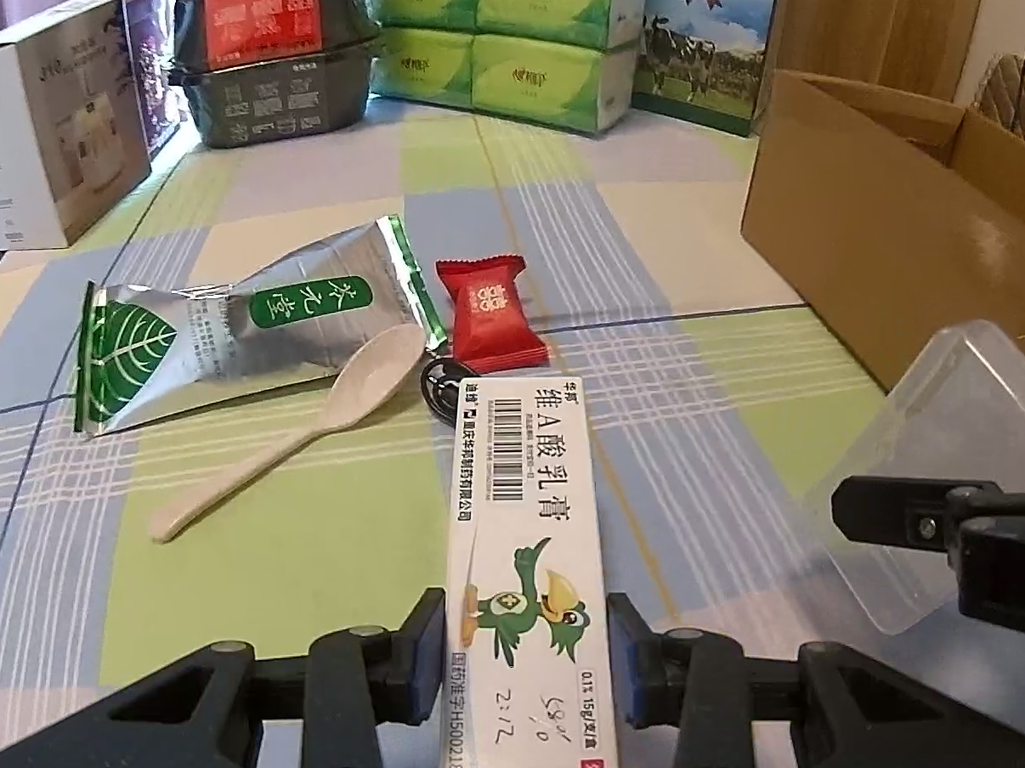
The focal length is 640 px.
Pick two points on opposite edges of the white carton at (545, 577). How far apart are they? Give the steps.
Real size ≈ 3.6 cm
Opposite edges: (448, 577), (602, 577)
Apparent size = 602 − 448 = 154 px
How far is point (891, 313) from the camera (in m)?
0.29
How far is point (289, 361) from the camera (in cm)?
28.5
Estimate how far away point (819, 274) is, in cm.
34.5
